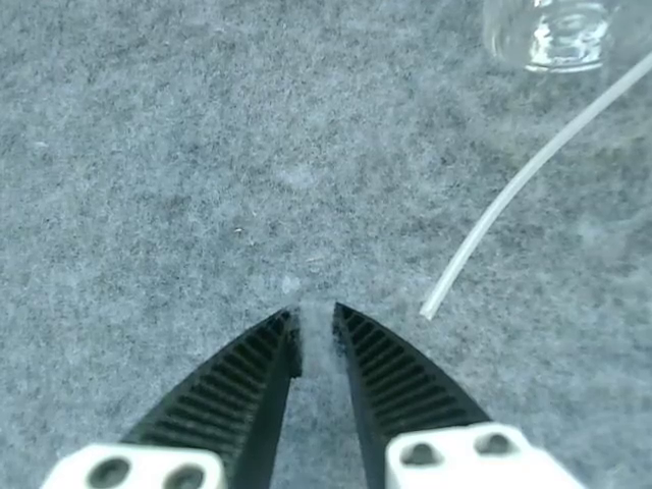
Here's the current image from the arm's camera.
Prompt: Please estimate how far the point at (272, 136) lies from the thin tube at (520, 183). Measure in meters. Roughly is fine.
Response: 0.08 meters.

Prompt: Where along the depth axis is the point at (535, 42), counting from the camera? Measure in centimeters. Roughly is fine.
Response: 13 centimeters.

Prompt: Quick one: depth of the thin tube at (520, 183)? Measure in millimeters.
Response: 124 millimeters.

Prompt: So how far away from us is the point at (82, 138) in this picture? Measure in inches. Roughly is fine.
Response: 7 inches.

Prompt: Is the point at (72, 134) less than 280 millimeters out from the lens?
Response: Yep.

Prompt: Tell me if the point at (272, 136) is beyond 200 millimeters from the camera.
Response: Nope.

